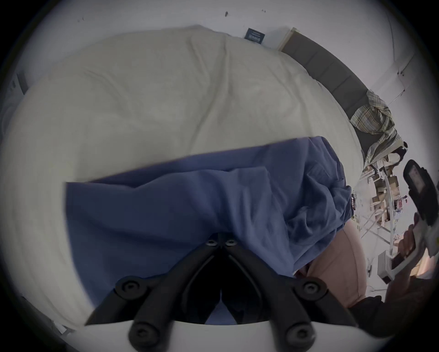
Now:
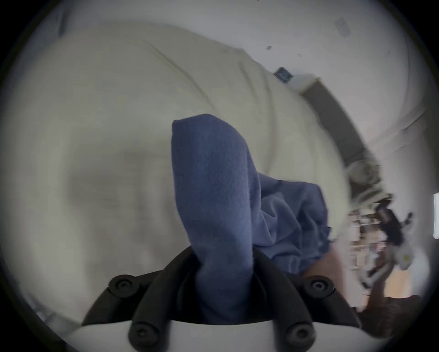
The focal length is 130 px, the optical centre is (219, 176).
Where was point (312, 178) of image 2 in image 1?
[306, 131]
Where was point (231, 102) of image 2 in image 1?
[150, 73]
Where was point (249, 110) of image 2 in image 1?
[178, 71]
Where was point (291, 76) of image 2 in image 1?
[262, 35]
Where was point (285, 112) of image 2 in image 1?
[249, 64]
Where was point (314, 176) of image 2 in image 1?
[308, 130]
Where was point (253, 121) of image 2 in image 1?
[183, 81]
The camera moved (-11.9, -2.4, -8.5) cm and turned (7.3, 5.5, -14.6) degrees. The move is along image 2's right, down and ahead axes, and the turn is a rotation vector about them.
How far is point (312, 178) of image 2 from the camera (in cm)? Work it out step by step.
Match in image 1: (306, 131)
Lens distortion: too large to triangulate
Depth by eye ≈ 36.8 cm
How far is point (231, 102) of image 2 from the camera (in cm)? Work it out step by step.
Match in image 1: (150, 73)
Lens distortion: too large to triangulate
Depth by eye ≈ 26.2 cm
